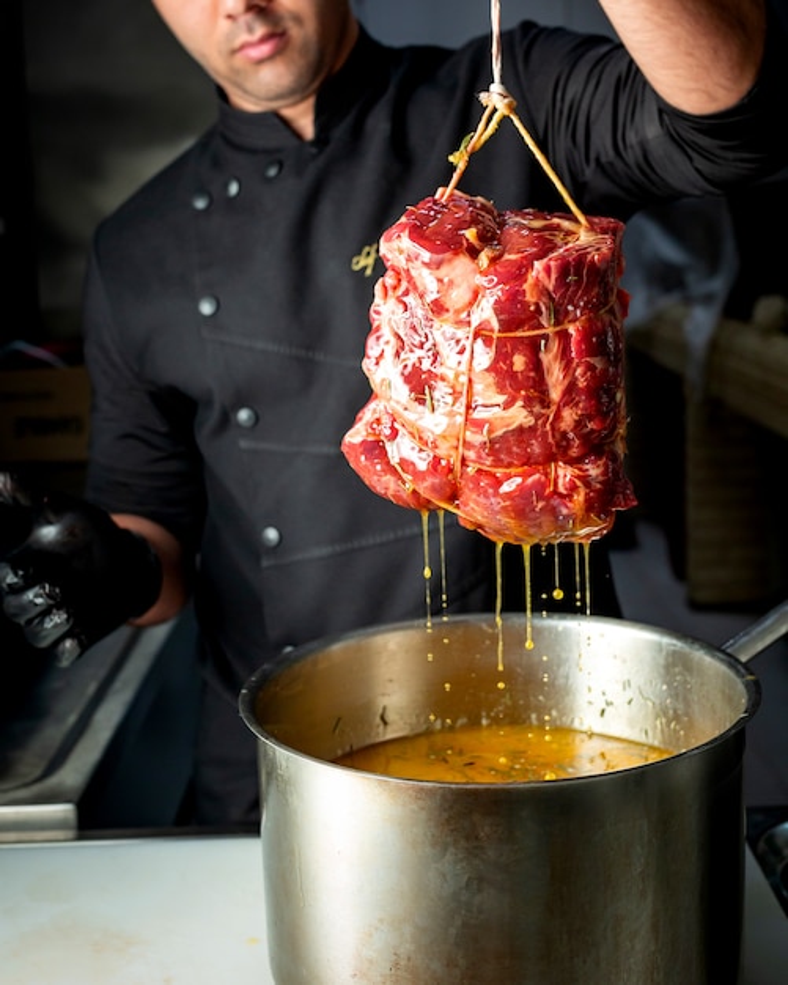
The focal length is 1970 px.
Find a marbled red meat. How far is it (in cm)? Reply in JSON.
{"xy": [499, 372], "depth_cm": 96.7}
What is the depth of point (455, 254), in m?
0.97
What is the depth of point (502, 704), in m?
1.18
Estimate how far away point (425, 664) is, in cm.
114.8
